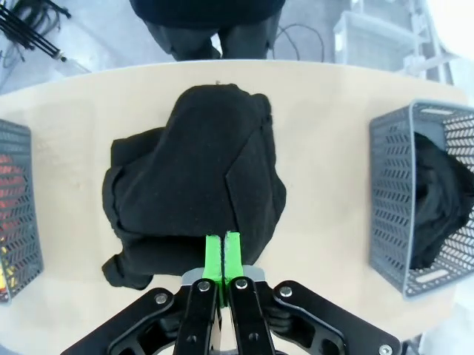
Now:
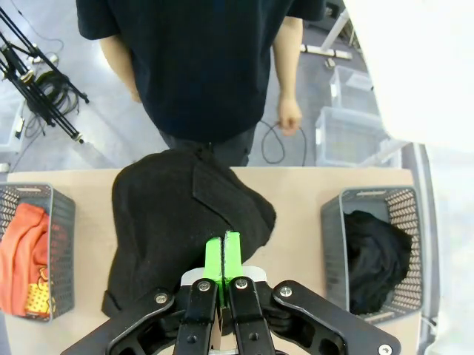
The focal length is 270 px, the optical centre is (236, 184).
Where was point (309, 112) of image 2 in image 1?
[327, 15]
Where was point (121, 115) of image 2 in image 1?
[107, 24]
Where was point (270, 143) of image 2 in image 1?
[282, 46]
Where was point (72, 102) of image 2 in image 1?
[53, 20]
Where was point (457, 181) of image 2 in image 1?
out of view
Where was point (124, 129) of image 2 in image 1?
[110, 38]
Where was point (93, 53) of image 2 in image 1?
out of view
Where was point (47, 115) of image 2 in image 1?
[24, 40]
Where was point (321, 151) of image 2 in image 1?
[341, 59]
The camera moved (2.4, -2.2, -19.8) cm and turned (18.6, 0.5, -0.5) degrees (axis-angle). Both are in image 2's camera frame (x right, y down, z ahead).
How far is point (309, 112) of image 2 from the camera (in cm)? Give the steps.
Same point in image 1: (327, 15)
Lens distortion: too large to triangulate
Depth by eye ≈ 173.0 cm
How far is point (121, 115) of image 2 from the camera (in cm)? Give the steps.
Same point in image 1: (107, 24)
Lens distortion: too large to triangulate
Depth by eye ≈ 159.7 cm
